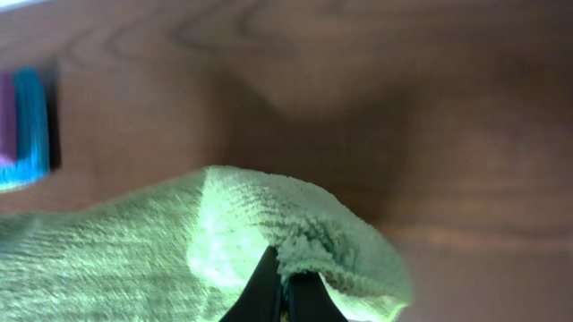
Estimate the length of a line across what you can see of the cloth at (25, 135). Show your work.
Physical size ~ 16.6 cm
Edges: (25, 69), (25, 184)
Size in the image = 184 - 69 = 115 px
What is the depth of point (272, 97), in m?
0.32
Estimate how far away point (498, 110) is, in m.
0.25
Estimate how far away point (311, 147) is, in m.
0.30
